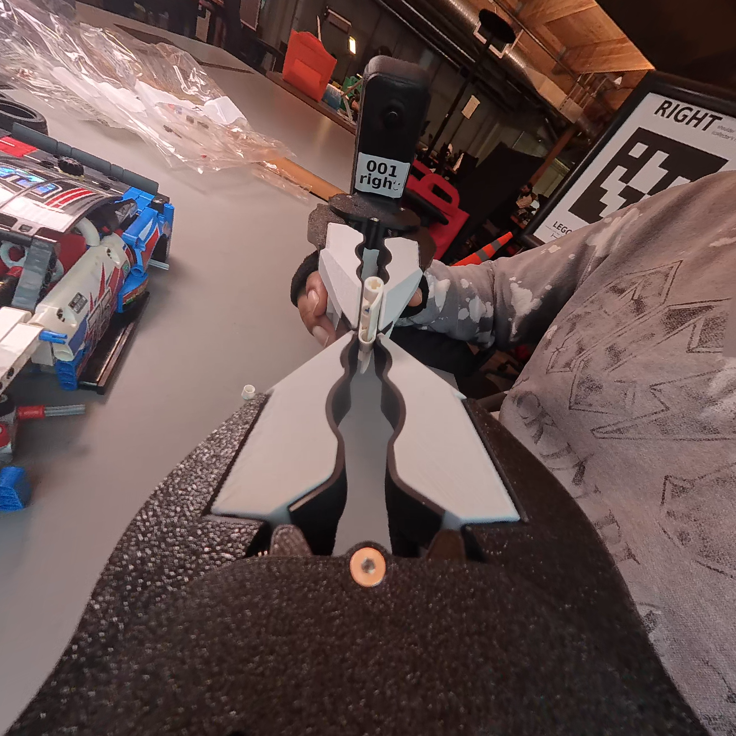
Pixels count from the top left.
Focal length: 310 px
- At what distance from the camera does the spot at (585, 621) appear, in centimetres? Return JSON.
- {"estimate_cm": 4.9}
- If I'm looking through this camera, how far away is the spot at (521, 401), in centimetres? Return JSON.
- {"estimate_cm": 29.8}
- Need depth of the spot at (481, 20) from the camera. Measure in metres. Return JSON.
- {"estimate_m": 2.909}
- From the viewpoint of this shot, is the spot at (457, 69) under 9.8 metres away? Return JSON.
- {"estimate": true}
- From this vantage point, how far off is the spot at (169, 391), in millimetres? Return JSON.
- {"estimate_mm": 199}
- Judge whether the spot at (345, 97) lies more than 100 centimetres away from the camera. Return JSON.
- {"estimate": true}
